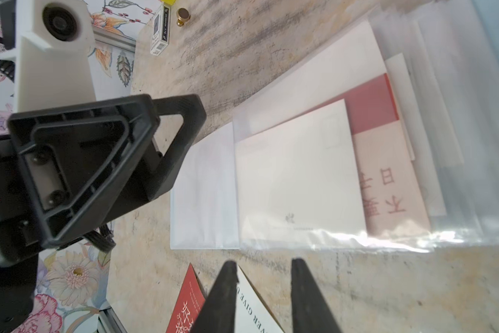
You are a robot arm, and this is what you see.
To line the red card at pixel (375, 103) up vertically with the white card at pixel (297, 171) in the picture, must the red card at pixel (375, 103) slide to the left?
yes
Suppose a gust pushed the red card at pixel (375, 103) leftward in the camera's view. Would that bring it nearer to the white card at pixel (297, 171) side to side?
yes
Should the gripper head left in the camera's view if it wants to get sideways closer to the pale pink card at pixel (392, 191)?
no
